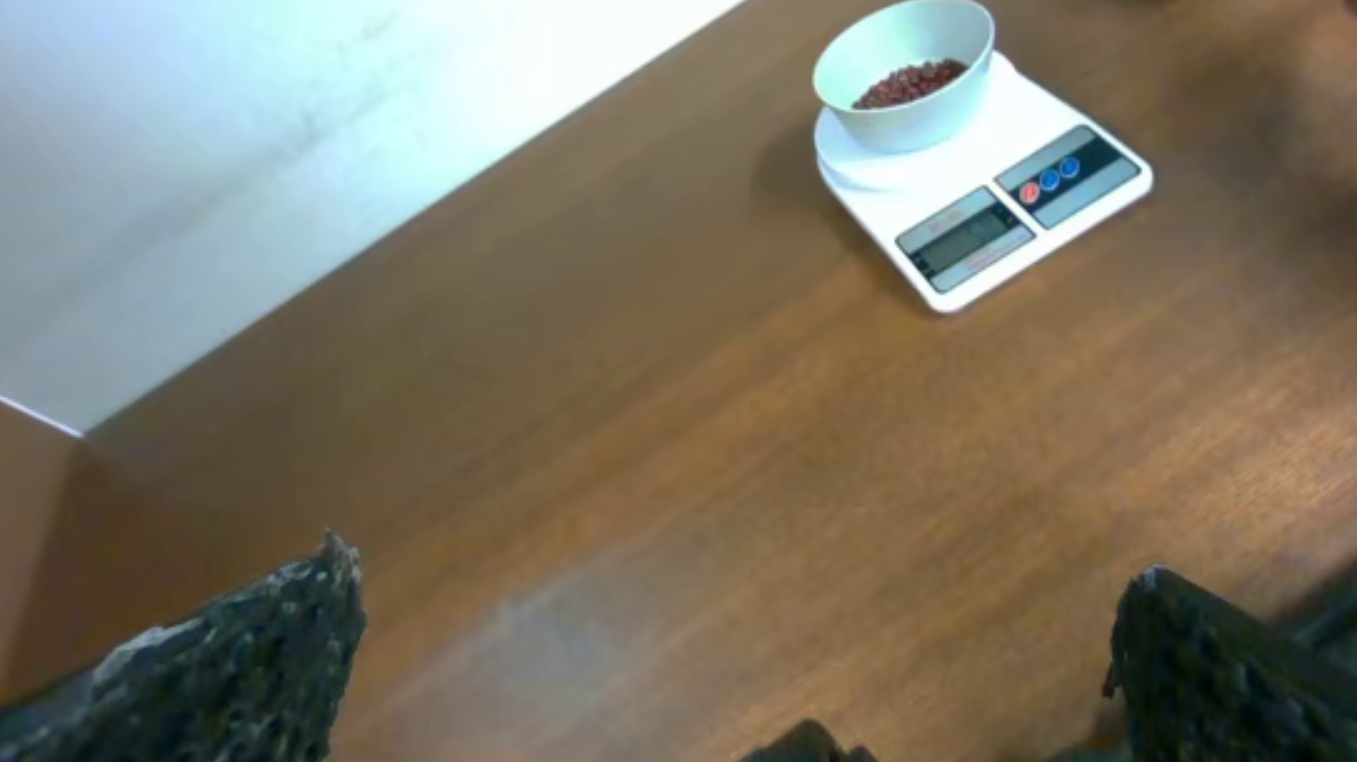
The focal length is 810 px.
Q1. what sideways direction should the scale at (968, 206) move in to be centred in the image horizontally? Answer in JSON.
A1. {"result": "left"}

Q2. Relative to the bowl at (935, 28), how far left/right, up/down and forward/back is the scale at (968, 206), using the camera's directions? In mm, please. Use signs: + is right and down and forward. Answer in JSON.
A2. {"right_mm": 8, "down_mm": 130, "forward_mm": -53}

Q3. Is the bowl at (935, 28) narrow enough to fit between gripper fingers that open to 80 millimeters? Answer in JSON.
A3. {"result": false}

